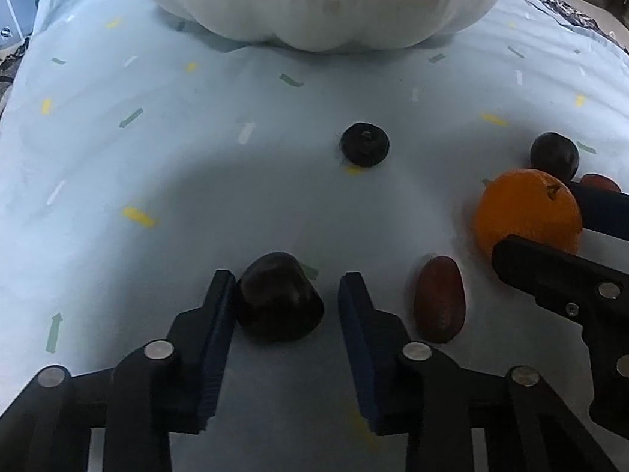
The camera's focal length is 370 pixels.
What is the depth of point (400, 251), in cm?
13.6
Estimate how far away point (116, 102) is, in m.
0.187
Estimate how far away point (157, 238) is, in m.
0.136
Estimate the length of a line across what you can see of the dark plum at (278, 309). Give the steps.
Physical size: about 2.8 cm
Endpoints: (253, 262), (295, 340)
Size in the image = sqrt((295 - 253)^2 + (340 - 262)^2) = 89 px
